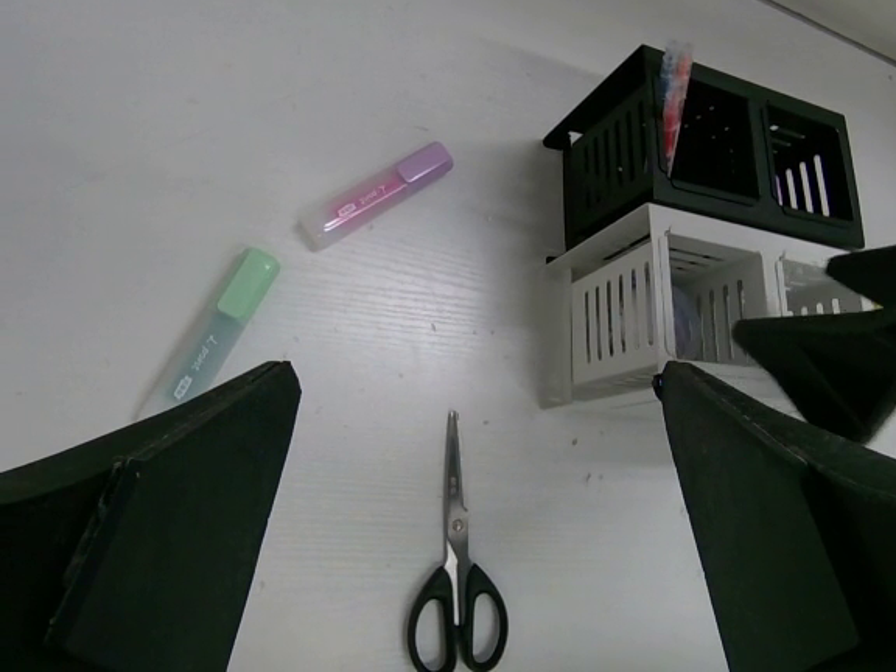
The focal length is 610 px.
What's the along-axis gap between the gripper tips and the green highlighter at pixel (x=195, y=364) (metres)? about 0.104 metres
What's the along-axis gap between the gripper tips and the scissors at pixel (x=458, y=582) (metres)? about 0.022 metres
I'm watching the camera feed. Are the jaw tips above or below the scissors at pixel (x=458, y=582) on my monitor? above
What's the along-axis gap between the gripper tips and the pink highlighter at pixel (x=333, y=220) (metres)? about 0.206 metres
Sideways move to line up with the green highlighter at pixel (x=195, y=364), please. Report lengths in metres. left: 0.162 metres
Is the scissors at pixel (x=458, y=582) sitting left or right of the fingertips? left
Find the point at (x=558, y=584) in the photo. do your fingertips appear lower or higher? higher
